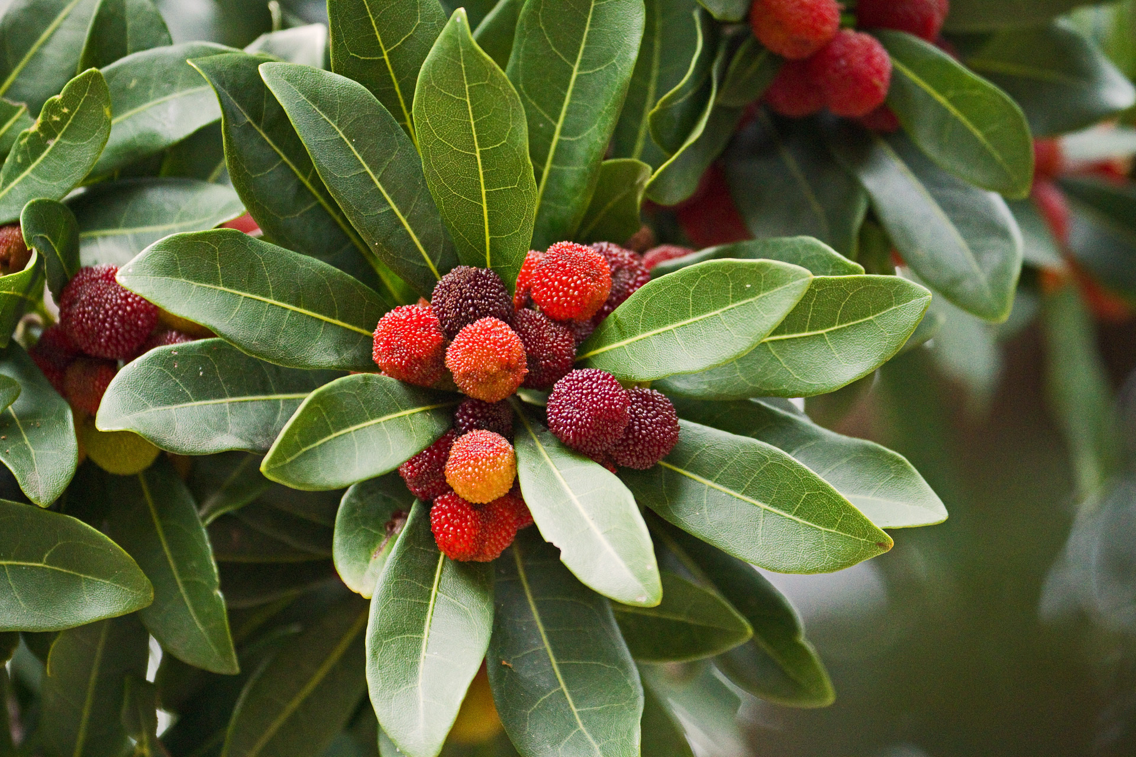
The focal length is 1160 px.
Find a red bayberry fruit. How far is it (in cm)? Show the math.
Pixel: (105, 314)
Edge pixels: (68, 282), (141, 345)
Apparent size = sqrt((141 - 68)**2 + (345 - 282)**2) = 96 px
True size ~ 2.0 cm
Distance = focal length * true size / apparent size = 1160 * 2.0 / 96 = 24.2 cm
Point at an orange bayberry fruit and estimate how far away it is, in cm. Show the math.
Pixel: (487, 360)
Edge pixels: (475, 322), (500, 400)
Apparent size = sqrt((500 - 475)**2 + (400 - 322)**2) = 82 px
True size ~ 1.6 cm
Distance = focal length * true size / apparent size = 1160 * 1.6 / 82 = 22.6 cm
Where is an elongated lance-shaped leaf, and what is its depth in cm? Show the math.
Pixel: (475, 151)
Edge pixels: (450, 19), (509, 290)
Apparent size = sqrt((509 - 450)**2 + (290 - 19)**2) = 277 px
True size ~ 5.5 cm
Distance = focal length * true size / apparent size = 1160 * 5.5 / 277 = 23.0 cm
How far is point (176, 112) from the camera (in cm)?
26.4
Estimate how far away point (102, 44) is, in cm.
27.3
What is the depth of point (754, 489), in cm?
23.0
